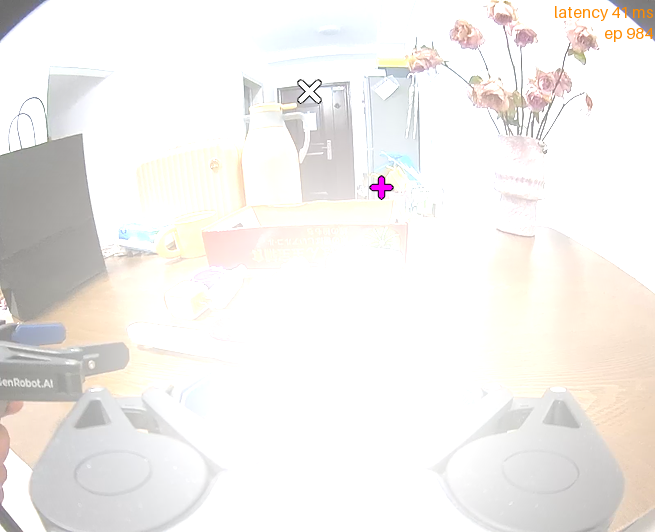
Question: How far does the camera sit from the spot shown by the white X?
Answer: Around 399.3 cm.

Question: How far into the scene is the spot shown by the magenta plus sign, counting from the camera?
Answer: Around 304.8 cm.

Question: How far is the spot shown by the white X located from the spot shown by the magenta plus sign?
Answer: Around 242.9 cm.

